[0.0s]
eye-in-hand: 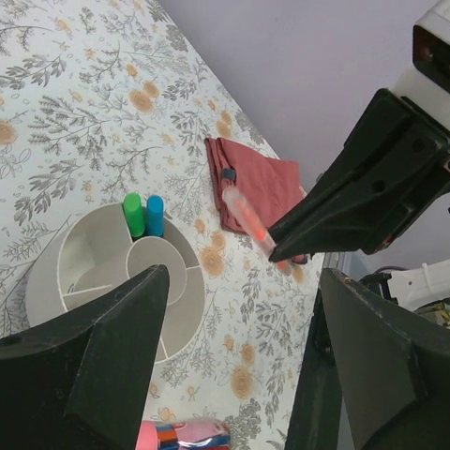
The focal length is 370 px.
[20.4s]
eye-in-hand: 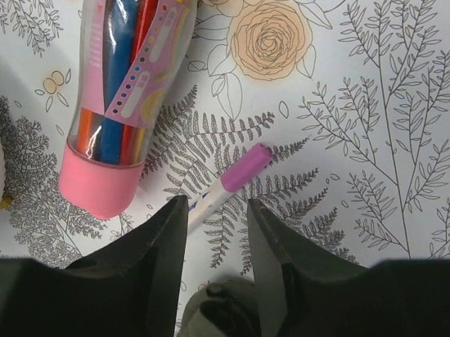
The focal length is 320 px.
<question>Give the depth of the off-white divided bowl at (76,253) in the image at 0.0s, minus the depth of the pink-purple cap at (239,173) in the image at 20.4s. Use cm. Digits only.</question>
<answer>18.1</answer>
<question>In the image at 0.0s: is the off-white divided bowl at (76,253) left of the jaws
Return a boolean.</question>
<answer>True</answer>
